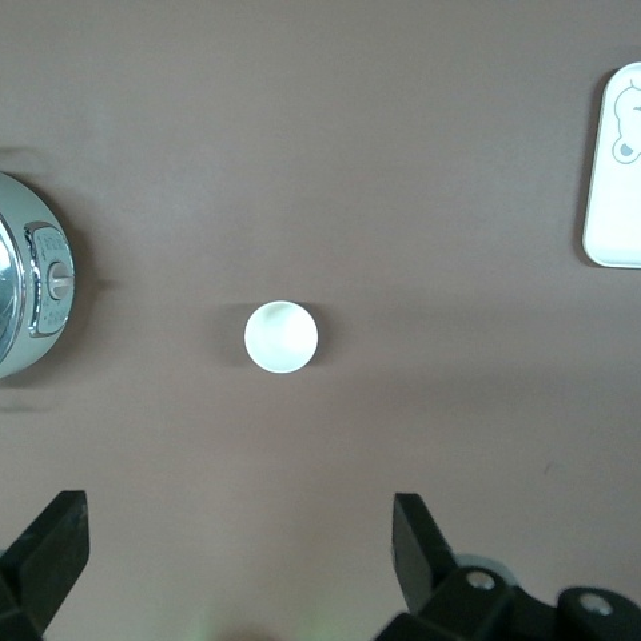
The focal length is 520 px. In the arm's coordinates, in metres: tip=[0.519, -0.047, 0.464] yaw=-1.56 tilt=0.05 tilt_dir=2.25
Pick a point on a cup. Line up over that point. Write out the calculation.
Cup: pixel (282, 335)
Going straight down, the gripper lands at: (278, 341)
Gap right in the image ≈ 0.004 m
Gap up in the image ≈ 0.006 m
Image right, in the arm's axes = (cos(yaw), sin(yaw)) = (cos(-1.56), sin(-1.56)) = (0.011, -1.000)
Image up, in the arm's axes = (-sin(yaw), cos(yaw)) = (1.000, 0.011)
Move = gap right * image right + gap up * image up = 0.004 * (0.011, -1.000) + 0.006 * (1.000, 0.011) = (0.006, -0.004) m
Goal = tip + move = (0.519, -0.047) + (0.006, -0.004) = (0.525, -0.051) m
Distance to move = sqrt(0.006^2 + (-0.004)^2) = 0.007 m
Lined up before moving (within 0.02 m)? 0.007 < 0.02, so yes
